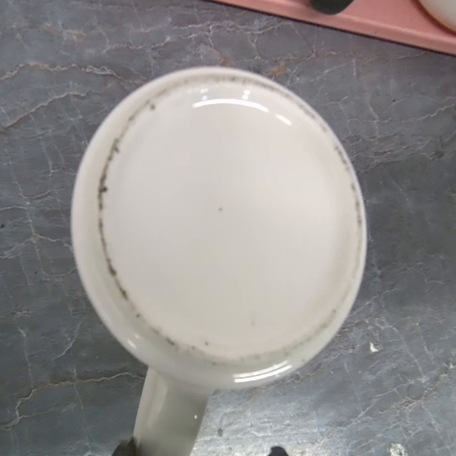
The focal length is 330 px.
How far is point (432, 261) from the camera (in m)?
0.192
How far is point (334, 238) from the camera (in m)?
0.092
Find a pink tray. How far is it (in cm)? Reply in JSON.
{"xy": [385, 13], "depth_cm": 19.8}
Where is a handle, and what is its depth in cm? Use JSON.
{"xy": [169, 433], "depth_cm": 9.4}
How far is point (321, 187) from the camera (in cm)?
9.2
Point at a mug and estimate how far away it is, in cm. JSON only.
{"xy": [219, 229], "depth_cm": 8.5}
